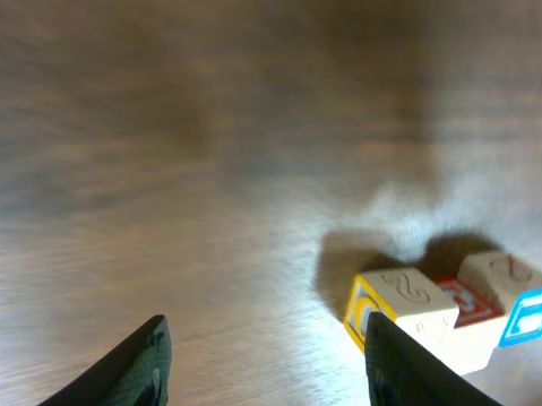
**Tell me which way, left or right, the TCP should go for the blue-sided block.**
Right.

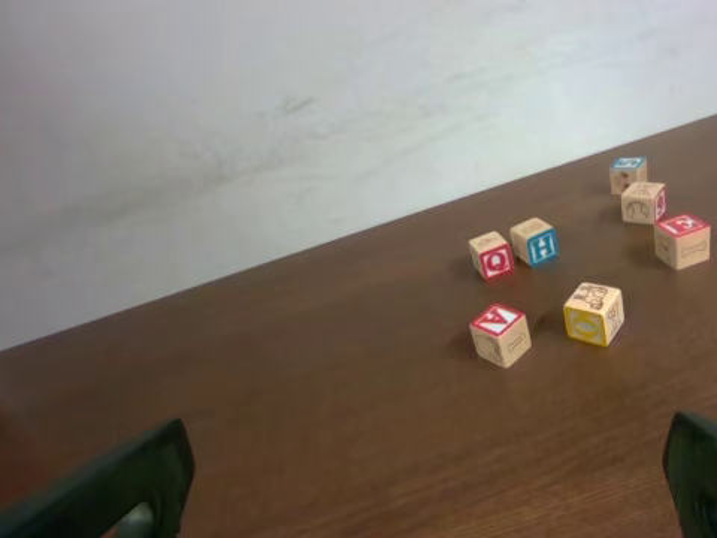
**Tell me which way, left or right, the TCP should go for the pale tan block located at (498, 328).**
Right.

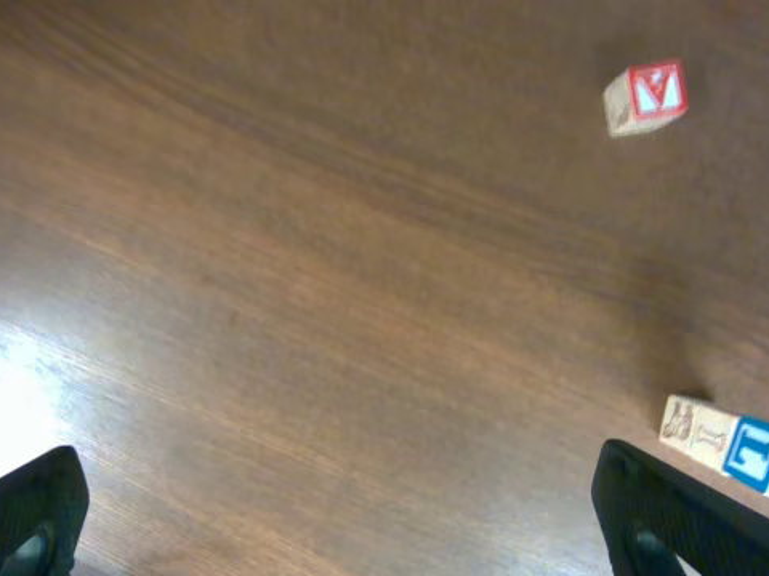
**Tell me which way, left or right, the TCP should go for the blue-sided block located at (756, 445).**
Right.

